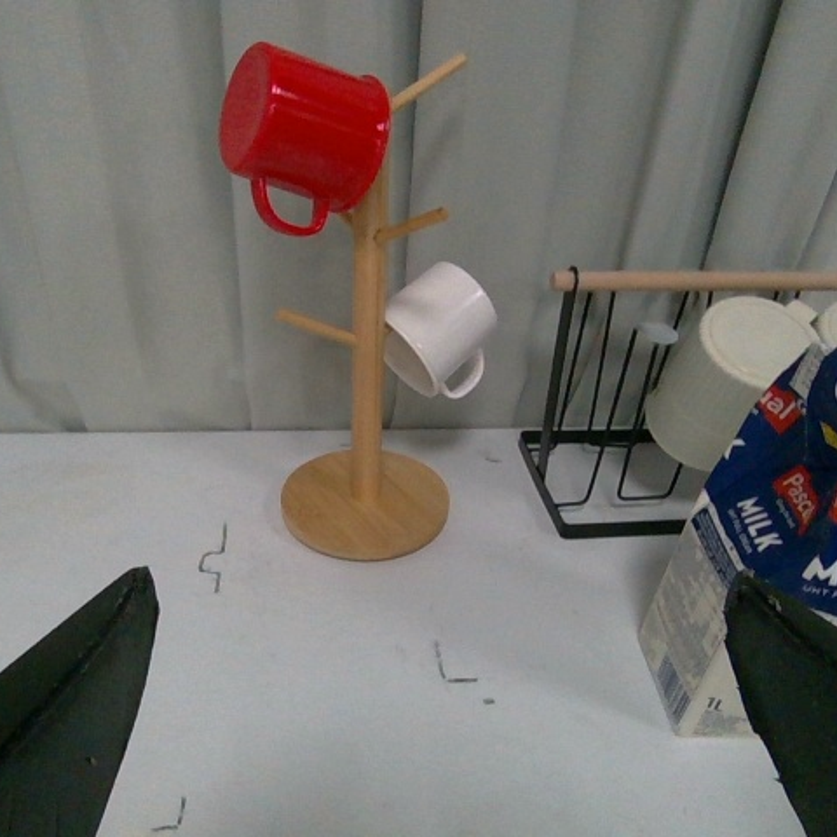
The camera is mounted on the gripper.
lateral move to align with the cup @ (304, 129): Left 0.038 m
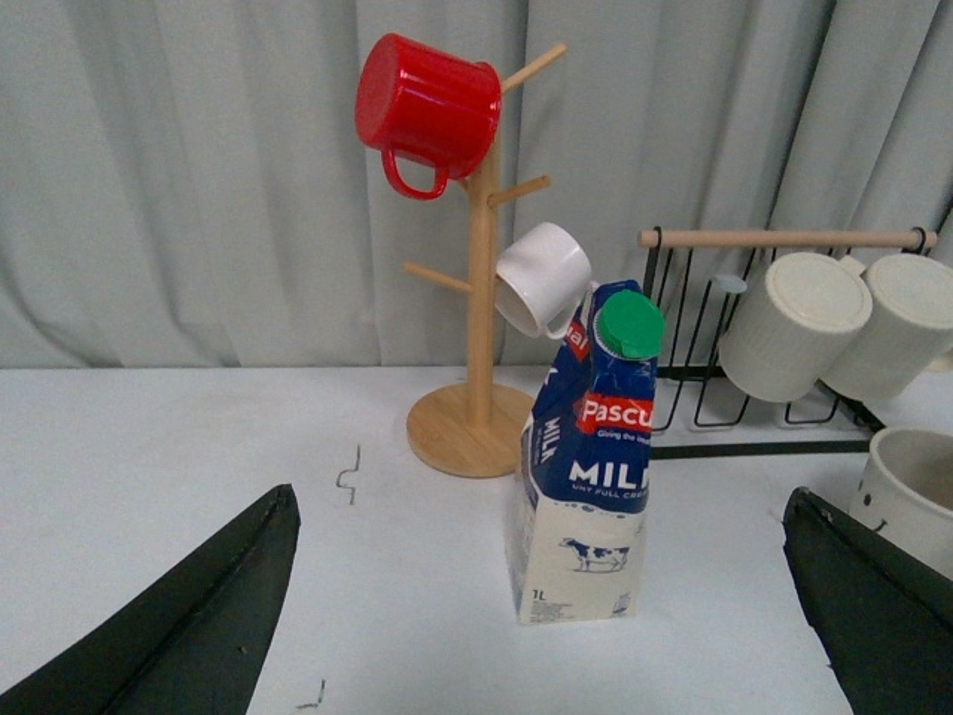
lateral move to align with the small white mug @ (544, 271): Right 0.043 m
